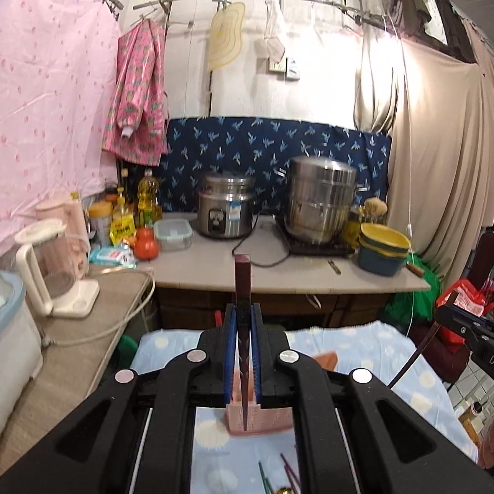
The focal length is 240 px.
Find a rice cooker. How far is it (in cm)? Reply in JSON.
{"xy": [225, 209], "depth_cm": 91.2}
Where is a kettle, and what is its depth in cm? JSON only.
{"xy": [55, 265], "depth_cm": 45.7}
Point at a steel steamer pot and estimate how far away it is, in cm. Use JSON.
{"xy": [321, 199], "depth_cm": 81.4}
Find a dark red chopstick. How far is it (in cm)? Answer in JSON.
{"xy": [243, 284], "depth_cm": 10.6}
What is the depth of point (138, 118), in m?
0.82
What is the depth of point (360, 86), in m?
0.96
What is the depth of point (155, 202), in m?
0.98
